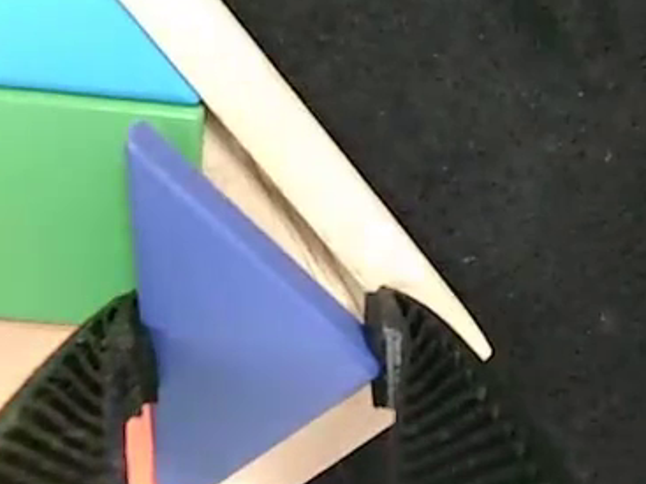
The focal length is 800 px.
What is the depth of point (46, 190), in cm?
12.2
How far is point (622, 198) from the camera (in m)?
0.135
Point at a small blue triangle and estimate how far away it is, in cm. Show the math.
Pixel: (259, 352)
Endpoints: (145, 320), (335, 301)
Span in pixels = sqrt((335 - 145)**2 + (320 - 301)**2) = 191 px
Real span ~ 2.9 cm
Distance = focal length * real span / span in pixels = 800 * 2.9 / 191 = 12.1 cm
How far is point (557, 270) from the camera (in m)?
0.139
